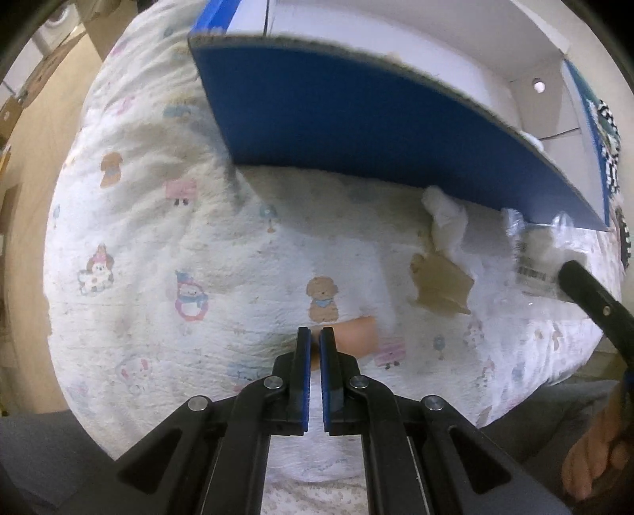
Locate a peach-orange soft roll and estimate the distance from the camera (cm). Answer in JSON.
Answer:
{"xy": [358, 337], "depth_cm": 14.3}

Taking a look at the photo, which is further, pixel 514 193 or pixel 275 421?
pixel 514 193

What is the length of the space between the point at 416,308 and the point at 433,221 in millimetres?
63

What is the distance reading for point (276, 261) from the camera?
13.9cm

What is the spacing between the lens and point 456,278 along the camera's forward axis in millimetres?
159

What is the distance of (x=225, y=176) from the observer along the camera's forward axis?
5.30 inches

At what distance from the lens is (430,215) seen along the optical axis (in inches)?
6.52

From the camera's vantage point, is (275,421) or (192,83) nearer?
(275,421)

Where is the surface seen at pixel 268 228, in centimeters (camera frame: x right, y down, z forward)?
(-2.7, -2.4, 13.9)

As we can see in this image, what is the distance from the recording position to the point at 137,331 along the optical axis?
11.6 centimetres

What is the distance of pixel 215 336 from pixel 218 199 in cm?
8.1

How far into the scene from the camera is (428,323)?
15.7 cm

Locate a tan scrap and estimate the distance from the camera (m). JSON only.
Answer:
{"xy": [442, 285], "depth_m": 0.160}

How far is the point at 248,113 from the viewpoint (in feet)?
0.256

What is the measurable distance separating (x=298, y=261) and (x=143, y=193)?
0.112 metres

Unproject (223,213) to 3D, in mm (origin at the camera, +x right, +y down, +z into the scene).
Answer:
(-54, -33, 134)

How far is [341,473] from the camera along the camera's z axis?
14.1 cm

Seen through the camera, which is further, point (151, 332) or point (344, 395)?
point (151, 332)

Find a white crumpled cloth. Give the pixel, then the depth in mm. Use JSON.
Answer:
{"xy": [447, 222], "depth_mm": 144}

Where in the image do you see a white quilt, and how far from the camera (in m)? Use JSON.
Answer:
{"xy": [178, 246], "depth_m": 0.129}

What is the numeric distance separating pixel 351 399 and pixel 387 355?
8.2 cm

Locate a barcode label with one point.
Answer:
(532,273)
